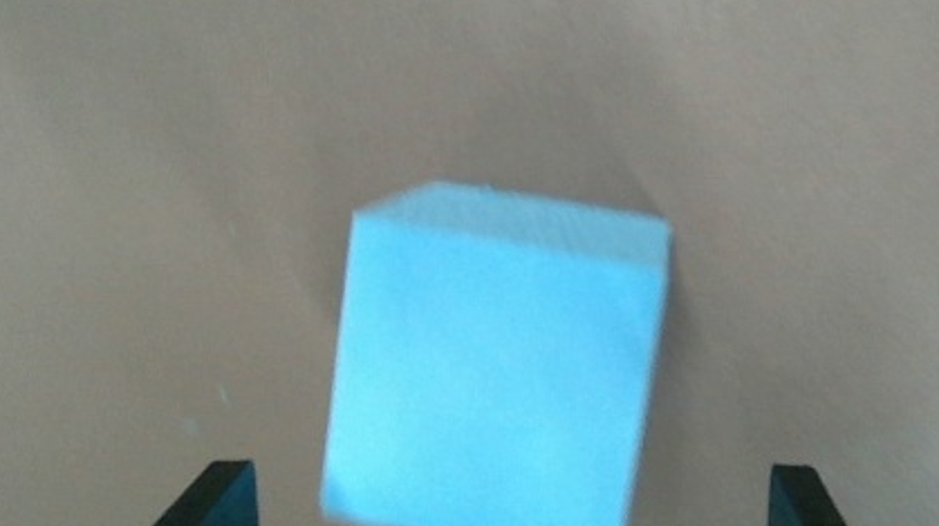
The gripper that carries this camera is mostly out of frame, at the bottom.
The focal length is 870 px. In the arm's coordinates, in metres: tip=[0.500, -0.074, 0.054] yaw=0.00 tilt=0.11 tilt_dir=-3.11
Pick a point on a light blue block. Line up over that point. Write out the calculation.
Light blue block: pixel (503, 312)
Where the gripper would land: (514, 516)
Gap right in the image ≈ 0.000 m
Gap up in the image ≈ 0.040 m
Image right, in the arm's axes = (cos(yaw), sin(yaw)) = (cos(0.00), sin(0.00)) = (1.000, 0.000)
Image up, in the arm's axes = (-sin(yaw), cos(yaw)) = (0.000, 1.000)
Move = gap right × image right + gap up × image up = 0.000 × (1.000, 0.000) + 0.040 × (0.000, 1.000) = (0.000, 0.040) m
Target = tip + move = (0.500, -0.074) + (0.000, 0.040) = (0.500, -0.034) m
Length of the move = √(0.000² + 0.040²) = 0.040 m
Lined up already (within 0.02 m)? 0.040 ≥ 0.02, so no
